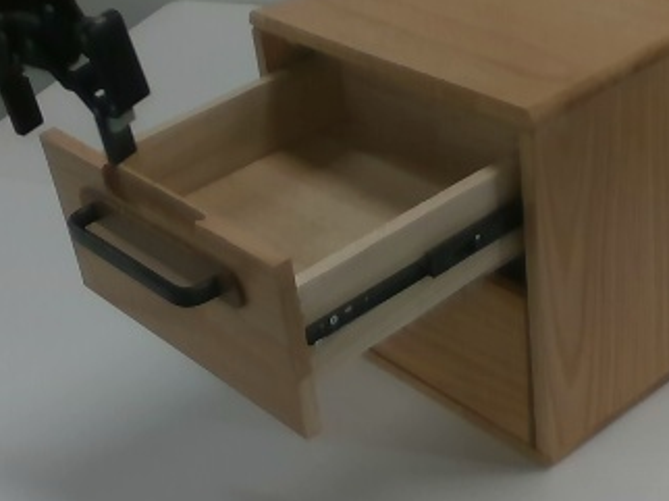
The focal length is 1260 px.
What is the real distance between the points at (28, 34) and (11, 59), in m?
0.057
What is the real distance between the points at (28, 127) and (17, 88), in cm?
3.0
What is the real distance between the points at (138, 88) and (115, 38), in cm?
3.6
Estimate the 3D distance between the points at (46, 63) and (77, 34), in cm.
3.2
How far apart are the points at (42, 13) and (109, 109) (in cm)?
7.0
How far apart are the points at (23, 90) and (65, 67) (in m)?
0.091
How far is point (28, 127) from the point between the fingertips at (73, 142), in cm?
4.3
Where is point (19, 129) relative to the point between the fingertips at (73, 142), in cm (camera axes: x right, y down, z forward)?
-4.0, -1.0, 1.5
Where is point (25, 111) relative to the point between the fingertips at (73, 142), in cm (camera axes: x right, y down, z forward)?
-3.6, -2.3, 1.5
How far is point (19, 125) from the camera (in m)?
0.870
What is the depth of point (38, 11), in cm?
76.9
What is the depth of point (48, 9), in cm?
76.5
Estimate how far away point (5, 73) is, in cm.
83.8
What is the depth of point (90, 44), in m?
0.756
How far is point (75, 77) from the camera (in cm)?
78.7
